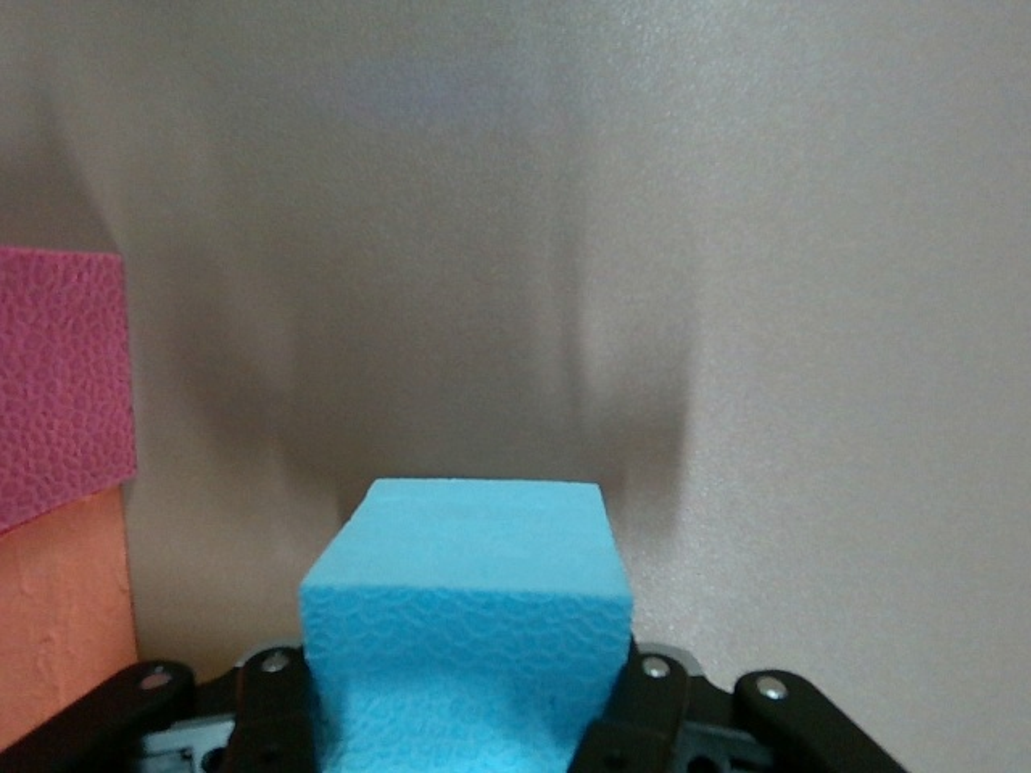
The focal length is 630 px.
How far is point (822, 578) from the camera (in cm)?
16.7
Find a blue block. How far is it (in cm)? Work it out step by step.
Location: (467, 604)
Opposite edges: (303, 626), (629, 626)
Size in pixels = 629 - 303 = 326 px
Actual size ~ 5.8 cm
Depth = focal length * actual size / size in pixels = 630 * 5.8 / 326 = 11.2 cm
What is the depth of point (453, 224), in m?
0.16
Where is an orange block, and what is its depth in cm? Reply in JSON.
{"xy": [66, 603], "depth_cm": 15.3}
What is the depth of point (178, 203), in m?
0.16
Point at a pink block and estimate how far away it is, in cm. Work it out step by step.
Location: (66, 398)
Opposite edges: (67, 253), (67, 503)
Size in pixels = 503 - 253 = 250 px
Actual size ~ 5.9 cm
Depth = focal length * actual size / size in pixels = 630 * 5.9 / 250 = 14.9 cm
